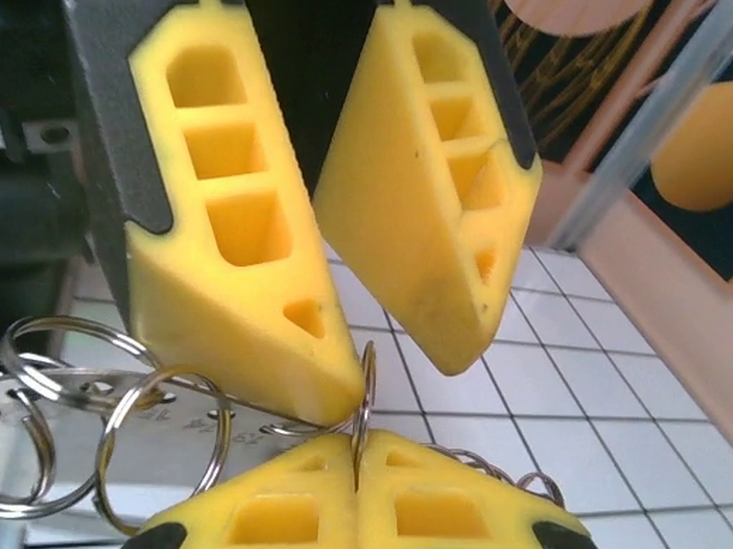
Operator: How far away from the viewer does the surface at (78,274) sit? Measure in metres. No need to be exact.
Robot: Around 0.47 m.
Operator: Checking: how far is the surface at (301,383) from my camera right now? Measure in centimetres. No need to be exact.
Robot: It's about 8 cm away.
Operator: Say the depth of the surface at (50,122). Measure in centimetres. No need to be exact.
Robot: Looks like 11 cm.
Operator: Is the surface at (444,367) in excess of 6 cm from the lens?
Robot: Yes.
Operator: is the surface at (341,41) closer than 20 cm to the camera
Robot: Yes.
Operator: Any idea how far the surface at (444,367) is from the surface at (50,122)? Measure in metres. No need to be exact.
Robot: The distance is about 0.10 m.
